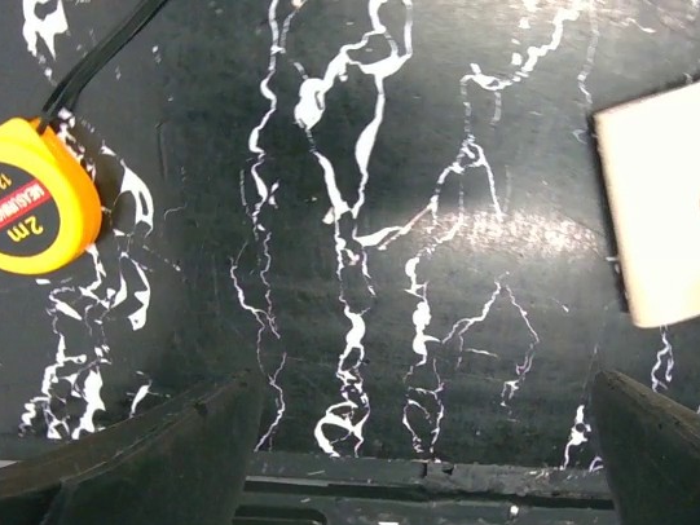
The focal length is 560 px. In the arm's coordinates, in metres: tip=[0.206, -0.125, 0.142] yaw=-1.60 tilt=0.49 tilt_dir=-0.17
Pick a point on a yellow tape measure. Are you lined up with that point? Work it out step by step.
Yellow tape measure: at (9, 194)
Spot straight below the gripper: (406, 250)
Gap right in the picture ≈ -0.162 m
Gap up in the picture ≈ 0.032 m
Picture right, in the arm's axes = (cos(yaw), sin(yaw)) = (cos(-1.60), sin(-1.60)) = (-0.029, -1.000)
Picture up, in the arm's axes = (-sin(yaw), cos(yaw)) = (1.000, -0.029)
Move = gap right · picture right + gap up · picture up = -0.162 · (-0.029, -1.000) + 0.032 · (1.000, -0.029) = (0.037, 0.161) m
Goal = tip + move = (0.206, -0.125) + (0.037, 0.161) = (0.243, 0.036) m
Distance to move = √(0.037² + 0.161²) = 0.165 m
Lined up (within 0.02 m)? 0.165 ≥ 0.02, so no
